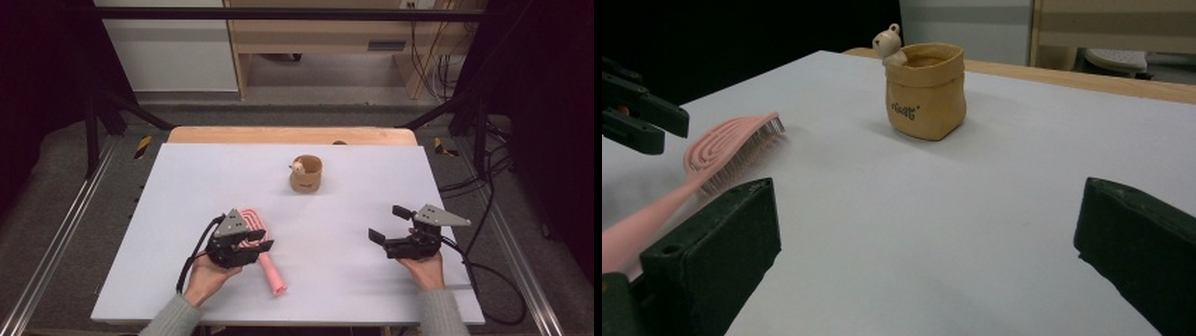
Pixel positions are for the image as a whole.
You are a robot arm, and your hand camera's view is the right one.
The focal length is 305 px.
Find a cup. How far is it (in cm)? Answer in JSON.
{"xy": [924, 90], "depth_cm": 27.4}
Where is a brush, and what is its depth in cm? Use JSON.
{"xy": [731, 147], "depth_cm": 29.4}
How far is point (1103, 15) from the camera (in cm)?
116.1
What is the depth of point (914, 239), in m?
0.210
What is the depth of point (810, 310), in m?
0.180
